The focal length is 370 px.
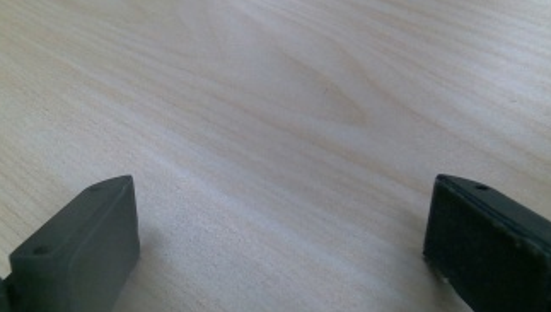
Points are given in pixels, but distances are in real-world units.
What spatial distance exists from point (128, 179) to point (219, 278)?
0.036 metres

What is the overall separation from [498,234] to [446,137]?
59 mm

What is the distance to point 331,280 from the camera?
9.8 centimetres

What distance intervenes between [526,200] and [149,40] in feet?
0.449

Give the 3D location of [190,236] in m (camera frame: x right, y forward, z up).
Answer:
(-0.024, 0.102, -0.023)

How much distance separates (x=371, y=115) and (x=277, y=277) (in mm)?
62

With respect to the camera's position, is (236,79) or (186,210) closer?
(186,210)

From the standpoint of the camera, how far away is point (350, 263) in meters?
0.101

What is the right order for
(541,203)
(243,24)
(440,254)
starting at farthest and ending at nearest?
(243,24)
(541,203)
(440,254)

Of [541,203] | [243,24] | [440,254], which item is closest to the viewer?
[440,254]

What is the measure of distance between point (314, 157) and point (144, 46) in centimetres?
7.7

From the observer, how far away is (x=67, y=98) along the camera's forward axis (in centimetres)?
12.4

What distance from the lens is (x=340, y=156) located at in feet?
0.386

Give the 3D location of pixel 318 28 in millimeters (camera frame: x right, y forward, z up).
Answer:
(16, 146, 49)

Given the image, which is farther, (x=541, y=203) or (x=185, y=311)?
(x=541, y=203)

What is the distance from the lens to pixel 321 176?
11.4 centimetres

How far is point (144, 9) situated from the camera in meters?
0.148

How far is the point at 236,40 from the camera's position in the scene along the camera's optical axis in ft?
0.464

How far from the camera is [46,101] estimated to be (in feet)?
0.404

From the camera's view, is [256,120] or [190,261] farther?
[256,120]

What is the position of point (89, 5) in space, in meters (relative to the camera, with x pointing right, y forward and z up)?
(-0.076, 0.148, 0.061)

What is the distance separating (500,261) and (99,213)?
0.076m

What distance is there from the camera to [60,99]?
0.406 feet
